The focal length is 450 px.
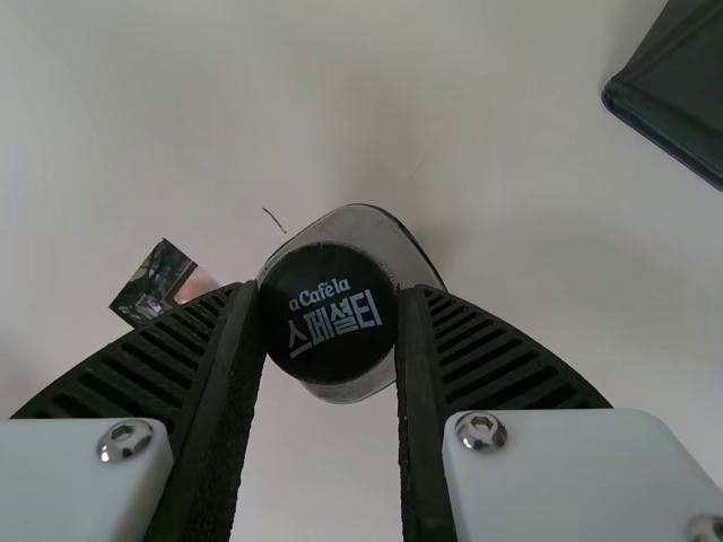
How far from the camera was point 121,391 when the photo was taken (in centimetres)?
7.8

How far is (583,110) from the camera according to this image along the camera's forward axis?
272 mm

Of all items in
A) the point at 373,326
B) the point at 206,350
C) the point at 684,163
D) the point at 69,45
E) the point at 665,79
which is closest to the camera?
the point at 206,350

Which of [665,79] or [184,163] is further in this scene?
[184,163]

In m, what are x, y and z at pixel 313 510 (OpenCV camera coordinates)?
(-0.031, 0.154, 0.282)

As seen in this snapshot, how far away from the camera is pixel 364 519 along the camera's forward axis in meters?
0.279

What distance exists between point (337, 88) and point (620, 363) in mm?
246

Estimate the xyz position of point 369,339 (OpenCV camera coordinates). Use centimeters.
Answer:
(0.2, 1.7, 11.2)

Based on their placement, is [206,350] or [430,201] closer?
[206,350]

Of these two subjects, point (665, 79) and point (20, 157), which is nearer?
point (665, 79)

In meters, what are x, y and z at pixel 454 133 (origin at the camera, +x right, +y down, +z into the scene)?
(0.058, -0.086, 0.277)

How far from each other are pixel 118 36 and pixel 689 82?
340 millimetres

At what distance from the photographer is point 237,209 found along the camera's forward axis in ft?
0.939

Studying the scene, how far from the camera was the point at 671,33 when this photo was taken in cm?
20.6

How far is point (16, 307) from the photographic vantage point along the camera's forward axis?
11.64 inches

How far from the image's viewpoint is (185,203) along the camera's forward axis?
0.288 m

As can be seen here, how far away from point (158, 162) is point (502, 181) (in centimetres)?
22.2

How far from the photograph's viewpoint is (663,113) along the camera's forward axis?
24.8 centimetres

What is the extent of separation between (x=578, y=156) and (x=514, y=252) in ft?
0.234

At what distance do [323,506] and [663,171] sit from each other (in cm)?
29.8

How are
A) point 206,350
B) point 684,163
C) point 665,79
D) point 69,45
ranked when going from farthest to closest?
point 69,45, point 684,163, point 665,79, point 206,350

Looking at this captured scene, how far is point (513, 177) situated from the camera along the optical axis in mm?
274

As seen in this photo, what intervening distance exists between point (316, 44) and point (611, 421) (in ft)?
0.928
